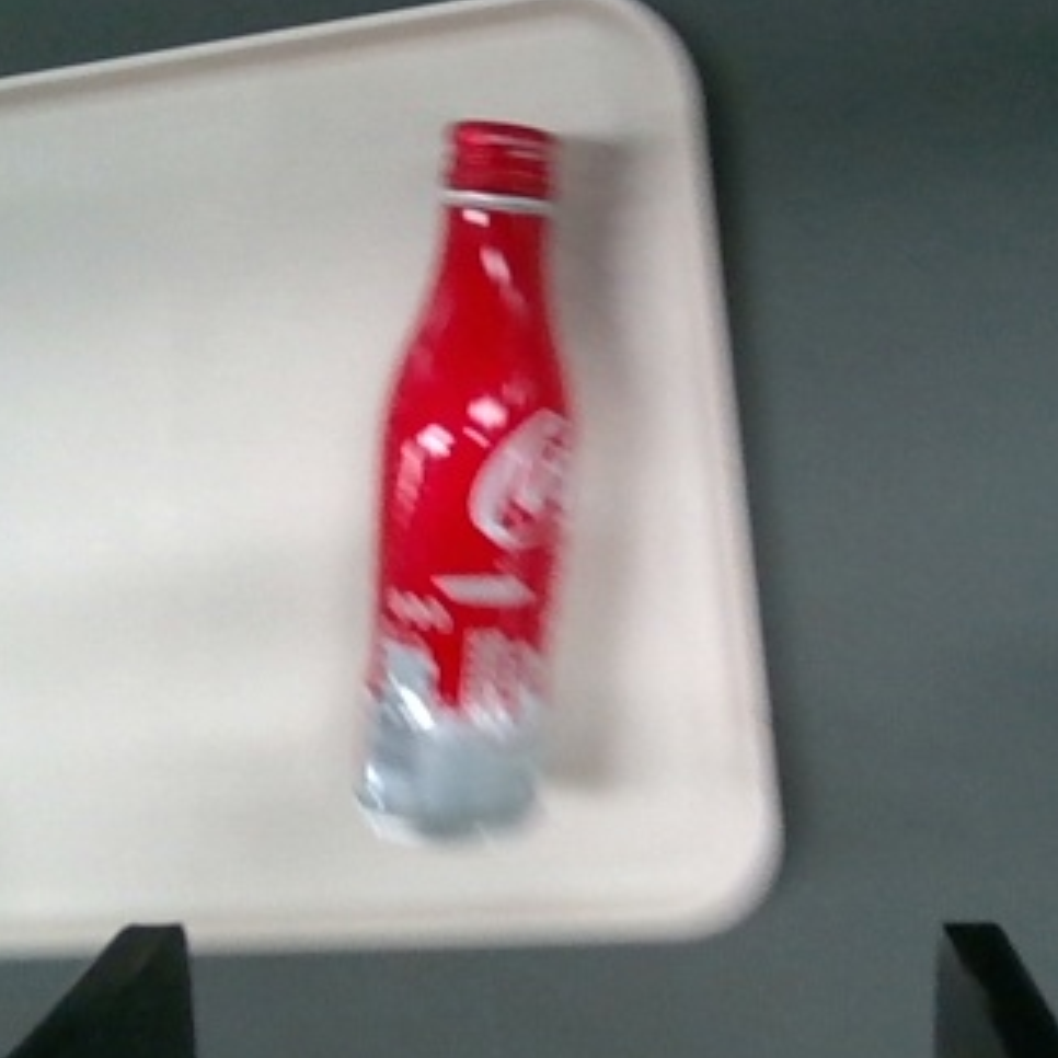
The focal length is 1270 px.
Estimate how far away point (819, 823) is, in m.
0.37
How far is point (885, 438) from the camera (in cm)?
35.0
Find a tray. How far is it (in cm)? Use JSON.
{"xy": [41, 340], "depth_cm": 38.0}
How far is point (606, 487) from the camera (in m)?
0.36
